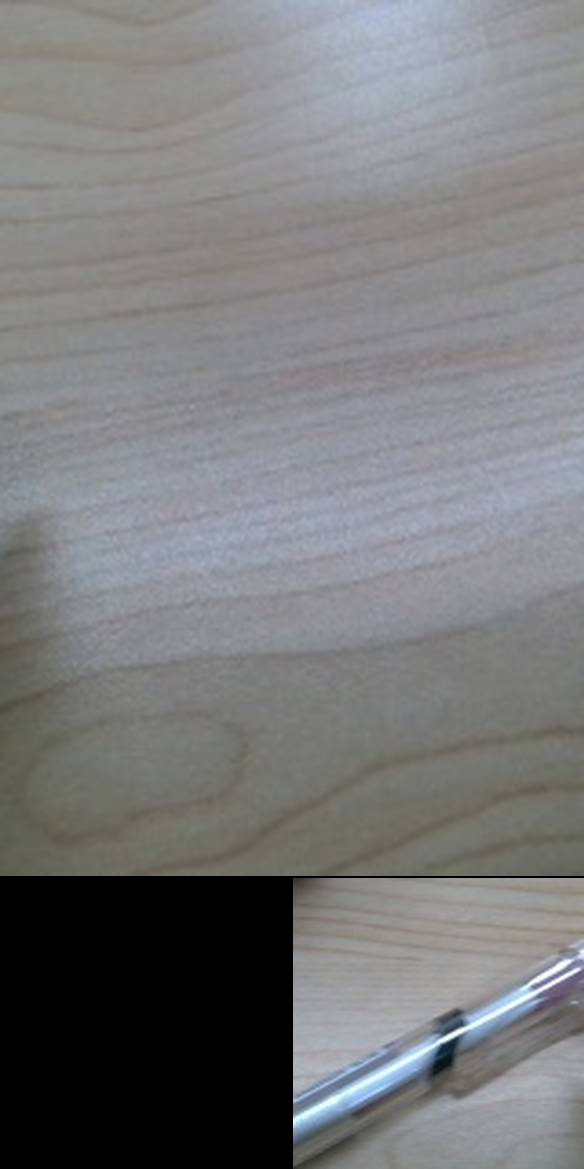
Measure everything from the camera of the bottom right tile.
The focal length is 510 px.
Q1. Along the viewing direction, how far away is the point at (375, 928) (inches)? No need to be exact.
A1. 5in

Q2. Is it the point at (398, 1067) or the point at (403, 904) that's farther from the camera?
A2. The point at (403, 904)

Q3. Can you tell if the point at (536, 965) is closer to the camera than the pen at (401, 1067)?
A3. No

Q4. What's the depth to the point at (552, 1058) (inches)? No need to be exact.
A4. 4in

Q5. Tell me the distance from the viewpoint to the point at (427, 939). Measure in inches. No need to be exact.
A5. 5in

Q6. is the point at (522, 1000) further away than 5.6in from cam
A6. No

